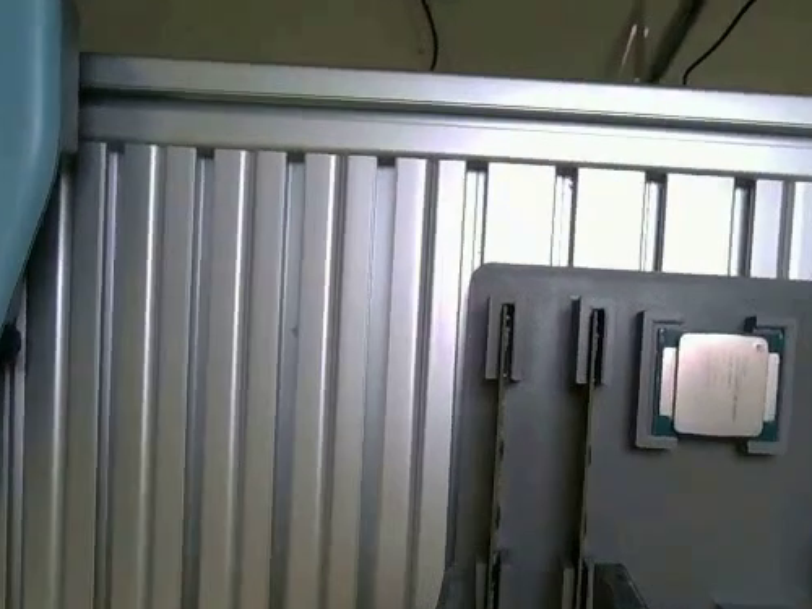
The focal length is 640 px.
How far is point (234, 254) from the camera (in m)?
0.284
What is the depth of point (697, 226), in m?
0.283
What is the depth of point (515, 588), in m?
0.281
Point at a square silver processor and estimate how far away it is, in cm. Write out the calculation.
Pixel: (720, 380)
Edges: (719, 333), (719, 436)
Apparent size = 436 − 333 = 103 px
True size ≈ 4.2 cm
Distance from the camera = focal length × true size ÷ apparent size = 640 × 4.2 ÷ 103 = 26.1 cm
